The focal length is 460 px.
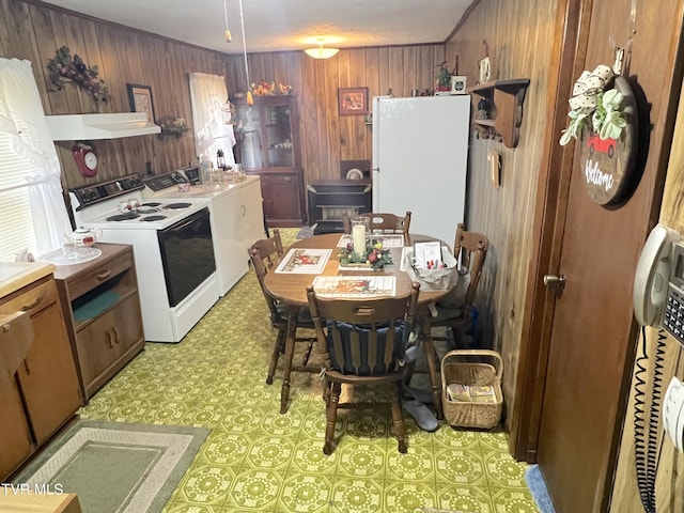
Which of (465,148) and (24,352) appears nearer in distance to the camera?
(24,352)

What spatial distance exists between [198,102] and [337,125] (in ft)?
6.07

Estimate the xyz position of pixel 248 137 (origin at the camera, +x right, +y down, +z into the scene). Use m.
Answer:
(-1.25, -1.59, 6.16)

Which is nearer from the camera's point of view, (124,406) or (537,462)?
(537,462)

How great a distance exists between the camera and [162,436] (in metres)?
2.35

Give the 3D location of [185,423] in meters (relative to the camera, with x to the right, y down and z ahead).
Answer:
(-0.83, 0.89, 2.45)

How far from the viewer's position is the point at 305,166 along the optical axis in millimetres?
6312

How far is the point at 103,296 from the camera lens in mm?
2938

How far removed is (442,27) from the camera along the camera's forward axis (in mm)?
4547

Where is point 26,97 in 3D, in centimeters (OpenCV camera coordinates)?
(-188, -95, 275)

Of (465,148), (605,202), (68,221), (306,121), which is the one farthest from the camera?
(306,121)

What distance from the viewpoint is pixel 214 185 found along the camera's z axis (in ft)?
15.1

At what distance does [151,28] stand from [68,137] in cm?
154

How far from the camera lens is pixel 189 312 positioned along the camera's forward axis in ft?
11.6

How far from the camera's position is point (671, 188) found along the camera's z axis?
0.99 meters

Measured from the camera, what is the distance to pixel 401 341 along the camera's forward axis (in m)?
2.17

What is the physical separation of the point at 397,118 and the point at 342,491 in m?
2.76

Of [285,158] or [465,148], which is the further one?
[285,158]

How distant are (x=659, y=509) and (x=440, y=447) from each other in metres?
1.33

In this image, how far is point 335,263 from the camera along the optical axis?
104 inches

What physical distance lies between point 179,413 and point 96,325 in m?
0.75

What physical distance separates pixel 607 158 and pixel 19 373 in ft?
8.32

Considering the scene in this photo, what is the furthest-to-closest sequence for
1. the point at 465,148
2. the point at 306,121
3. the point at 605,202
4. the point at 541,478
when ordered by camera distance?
1. the point at 306,121
2. the point at 465,148
3. the point at 541,478
4. the point at 605,202
